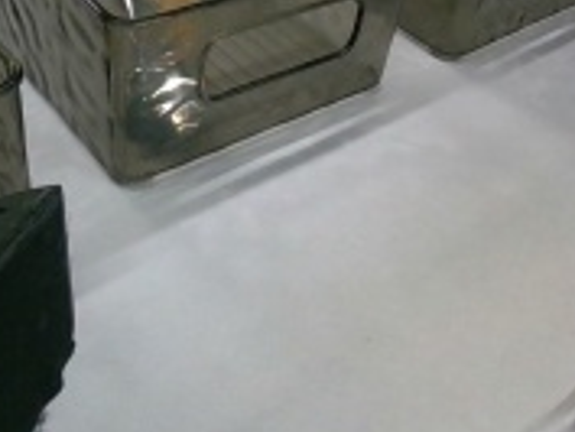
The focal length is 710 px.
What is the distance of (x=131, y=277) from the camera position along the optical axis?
25.1 cm

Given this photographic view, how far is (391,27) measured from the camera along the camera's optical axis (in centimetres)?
32.4

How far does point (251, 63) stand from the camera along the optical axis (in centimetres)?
34.8

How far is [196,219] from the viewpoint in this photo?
0.274m

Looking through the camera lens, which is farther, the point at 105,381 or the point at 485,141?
the point at 485,141

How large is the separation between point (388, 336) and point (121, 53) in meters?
0.133

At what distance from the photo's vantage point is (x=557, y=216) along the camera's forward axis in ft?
0.997

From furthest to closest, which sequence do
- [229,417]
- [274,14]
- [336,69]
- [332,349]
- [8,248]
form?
[336,69] → [274,14] → [332,349] → [229,417] → [8,248]

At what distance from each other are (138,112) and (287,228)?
0.239 feet

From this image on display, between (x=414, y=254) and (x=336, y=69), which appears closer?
(x=414, y=254)

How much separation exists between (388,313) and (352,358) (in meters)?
0.025

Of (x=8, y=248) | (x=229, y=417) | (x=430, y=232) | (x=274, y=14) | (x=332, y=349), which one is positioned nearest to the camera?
(x=8, y=248)

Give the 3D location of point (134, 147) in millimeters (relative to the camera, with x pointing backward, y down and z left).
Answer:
(-269, -26, 59)

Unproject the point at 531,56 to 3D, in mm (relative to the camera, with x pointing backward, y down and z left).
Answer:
(-396, -90, -137)

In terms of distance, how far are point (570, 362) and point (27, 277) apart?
0.218 m

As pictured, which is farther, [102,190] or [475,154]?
[475,154]

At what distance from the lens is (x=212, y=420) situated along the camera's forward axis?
21.8 centimetres

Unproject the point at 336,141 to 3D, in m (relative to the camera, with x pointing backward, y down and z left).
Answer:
(-0.320, -0.034, -0.022)

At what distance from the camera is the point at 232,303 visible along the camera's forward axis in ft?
0.818

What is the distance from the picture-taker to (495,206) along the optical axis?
0.303 meters

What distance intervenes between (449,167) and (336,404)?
13.4cm

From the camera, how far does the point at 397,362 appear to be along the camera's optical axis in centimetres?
24.2
